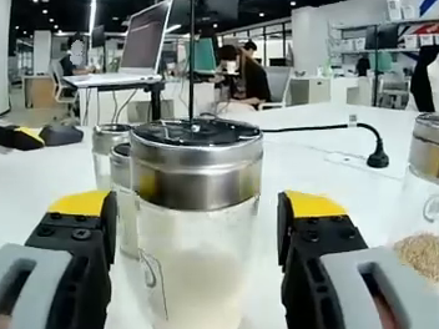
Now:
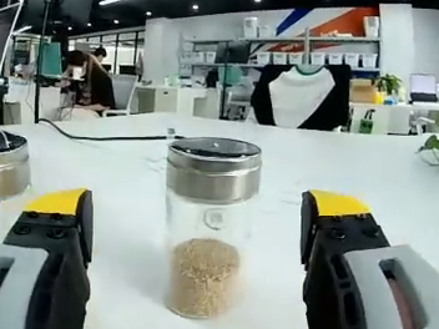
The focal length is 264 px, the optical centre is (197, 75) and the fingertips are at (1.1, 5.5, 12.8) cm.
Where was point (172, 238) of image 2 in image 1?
[393, 234]
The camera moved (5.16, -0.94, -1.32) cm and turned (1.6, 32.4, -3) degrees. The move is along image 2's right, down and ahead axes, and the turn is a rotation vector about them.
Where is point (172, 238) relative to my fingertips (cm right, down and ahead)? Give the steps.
Match in image 1: (393, 234)
Lens distortion: too large to triangulate
Depth by eye ≈ 13.3 cm
Right of the camera ≈ -1.4 cm
Down from the camera ≈ 9.6 cm
From the fingertips = (right, down, depth) − fingertips = (-1.4, 9.6, 13.3) − (1.1, 5.5, 12.8) = (-2.5, 4.1, 0.5) cm
If I closed now, would that point be between the fingertips? no
